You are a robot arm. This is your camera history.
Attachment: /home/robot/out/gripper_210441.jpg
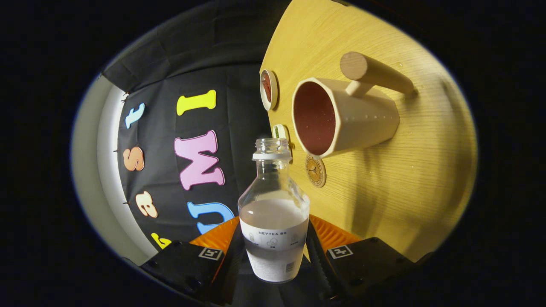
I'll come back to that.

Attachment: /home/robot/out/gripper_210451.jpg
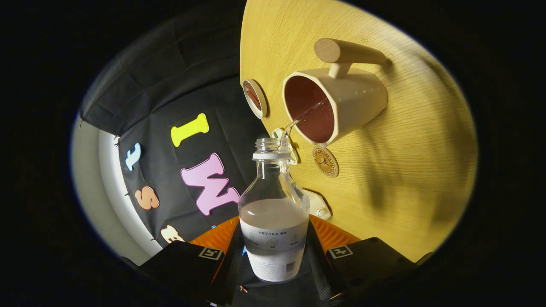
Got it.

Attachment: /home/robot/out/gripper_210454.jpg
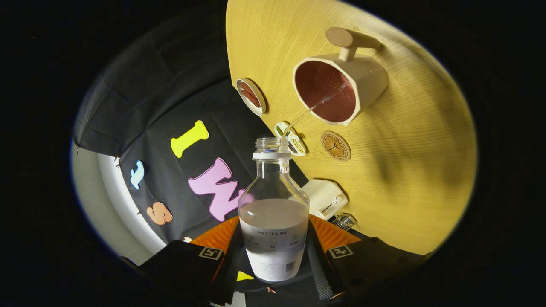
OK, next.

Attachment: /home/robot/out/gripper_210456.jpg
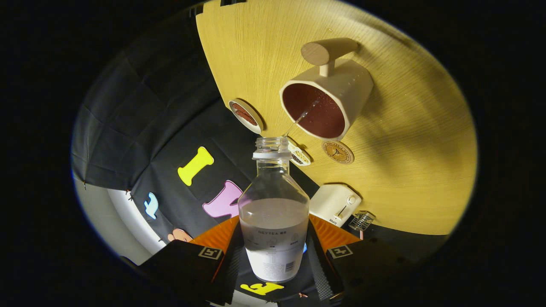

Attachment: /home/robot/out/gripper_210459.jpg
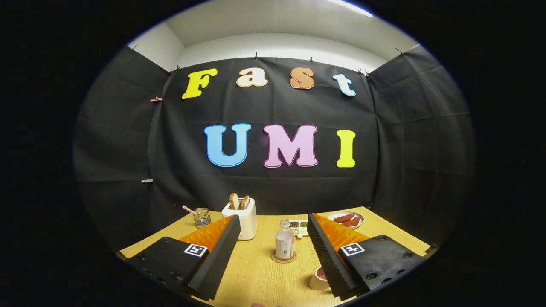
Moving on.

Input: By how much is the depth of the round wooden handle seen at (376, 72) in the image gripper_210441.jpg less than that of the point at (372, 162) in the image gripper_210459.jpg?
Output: 88.8 centimeters
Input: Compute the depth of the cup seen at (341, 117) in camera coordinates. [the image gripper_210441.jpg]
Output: ~8.5 centimeters
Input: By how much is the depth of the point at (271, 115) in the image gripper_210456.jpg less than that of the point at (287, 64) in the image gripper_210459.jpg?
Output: 42.4 centimeters
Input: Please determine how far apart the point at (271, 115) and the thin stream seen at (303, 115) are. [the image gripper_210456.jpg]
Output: ~30.8 centimeters
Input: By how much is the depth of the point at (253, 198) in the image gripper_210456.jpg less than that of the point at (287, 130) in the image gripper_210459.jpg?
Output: 74.5 centimeters
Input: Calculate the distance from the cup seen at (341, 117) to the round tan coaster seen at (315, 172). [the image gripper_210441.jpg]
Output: ~27.0 centimeters
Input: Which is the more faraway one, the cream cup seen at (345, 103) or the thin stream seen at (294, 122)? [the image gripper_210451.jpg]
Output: the thin stream
